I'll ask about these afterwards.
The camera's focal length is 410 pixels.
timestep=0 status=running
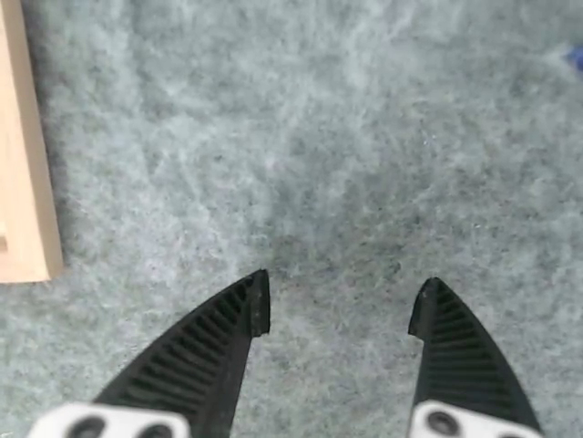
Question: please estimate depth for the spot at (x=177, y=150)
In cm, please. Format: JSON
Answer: {"result_cm": 12.0}

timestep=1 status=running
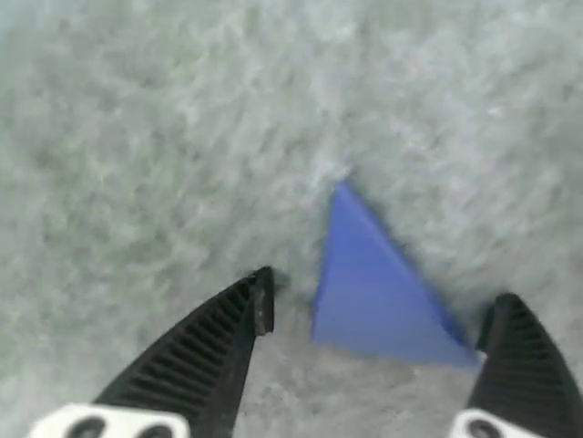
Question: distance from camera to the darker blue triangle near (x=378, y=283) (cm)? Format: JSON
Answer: {"result_cm": 10.8}

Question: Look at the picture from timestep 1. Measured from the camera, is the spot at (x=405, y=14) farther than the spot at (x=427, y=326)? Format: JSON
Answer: {"result": false}

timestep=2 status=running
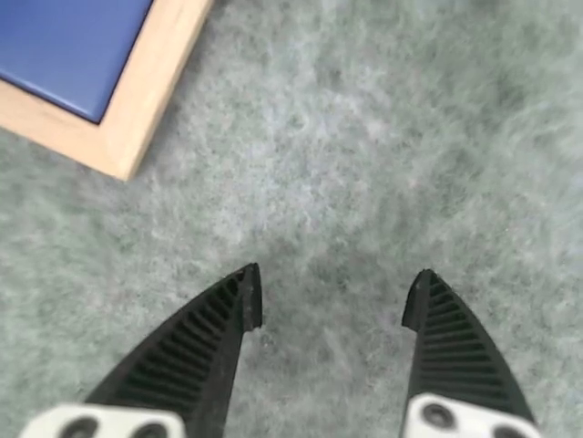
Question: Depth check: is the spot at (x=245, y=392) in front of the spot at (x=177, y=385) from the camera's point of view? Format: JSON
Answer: {"result": false}

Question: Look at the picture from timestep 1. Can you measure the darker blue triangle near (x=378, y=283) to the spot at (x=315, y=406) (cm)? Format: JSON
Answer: {"result_cm": 6.0}

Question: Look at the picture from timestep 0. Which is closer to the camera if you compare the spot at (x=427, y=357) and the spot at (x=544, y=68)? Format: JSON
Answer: {"result": "spot at (x=427, y=357)"}

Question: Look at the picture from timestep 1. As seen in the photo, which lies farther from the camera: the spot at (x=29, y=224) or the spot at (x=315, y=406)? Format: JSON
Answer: {"result": "spot at (x=315, y=406)"}

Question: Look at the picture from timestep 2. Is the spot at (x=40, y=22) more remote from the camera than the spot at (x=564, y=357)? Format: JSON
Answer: {"result": false}

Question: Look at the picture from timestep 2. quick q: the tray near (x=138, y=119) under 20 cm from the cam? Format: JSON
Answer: {"result": true}

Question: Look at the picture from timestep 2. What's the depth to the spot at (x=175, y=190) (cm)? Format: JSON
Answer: {"result_cm": 11.5}

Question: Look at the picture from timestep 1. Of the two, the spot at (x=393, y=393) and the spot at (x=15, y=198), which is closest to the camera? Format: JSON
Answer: {"result": "spot at (x=15, y=198)"}

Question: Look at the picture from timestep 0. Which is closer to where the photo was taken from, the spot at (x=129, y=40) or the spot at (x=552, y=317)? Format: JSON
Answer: {"result": "spot at (x=129, y=40)"}

